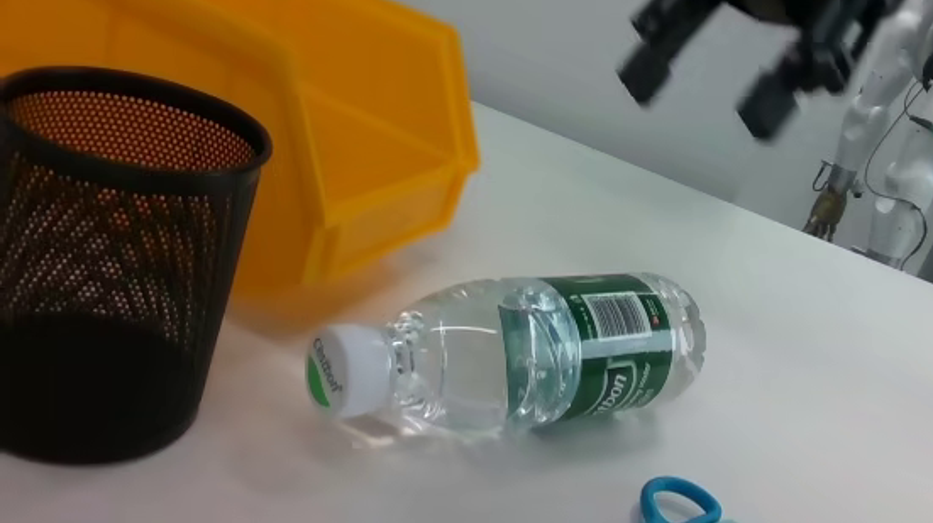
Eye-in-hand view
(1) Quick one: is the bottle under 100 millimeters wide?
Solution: yes
